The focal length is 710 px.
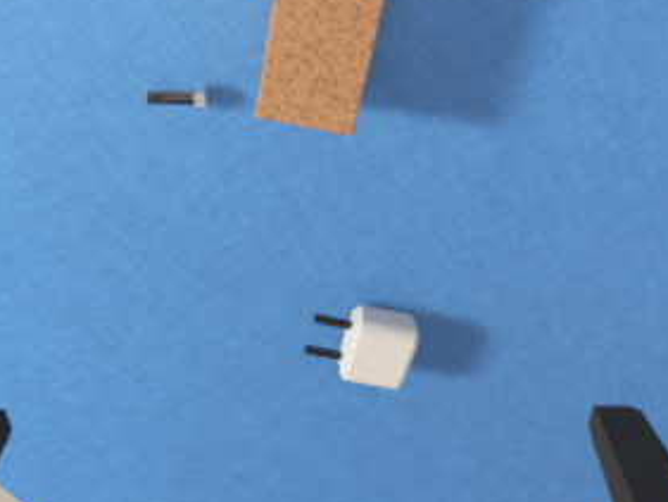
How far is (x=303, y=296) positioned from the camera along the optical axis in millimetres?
347

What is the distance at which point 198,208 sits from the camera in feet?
1.058

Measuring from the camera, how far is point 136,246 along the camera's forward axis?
33.2 centimetres

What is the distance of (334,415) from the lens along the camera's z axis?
0.386 m

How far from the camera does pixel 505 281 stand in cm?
34.4

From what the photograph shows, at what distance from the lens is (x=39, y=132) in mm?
304

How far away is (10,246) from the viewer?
1.089 feet

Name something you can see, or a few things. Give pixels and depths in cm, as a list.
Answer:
- plug (372, 346): 33.2 cm
- box (324, 27): 24.5 cm
- bolt (181, 96): 28.9 cm
